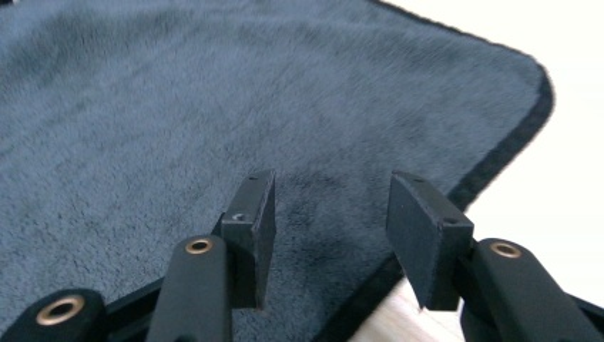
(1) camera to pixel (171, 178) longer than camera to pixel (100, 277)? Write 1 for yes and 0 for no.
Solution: 1
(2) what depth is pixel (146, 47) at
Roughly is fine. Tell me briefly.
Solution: 0.21 meters, roughly.
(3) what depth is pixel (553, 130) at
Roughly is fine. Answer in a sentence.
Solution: Pixel (553, 130) sits about 0.15 meters away.
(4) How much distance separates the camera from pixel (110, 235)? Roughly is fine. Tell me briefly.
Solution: 0.14 meters.
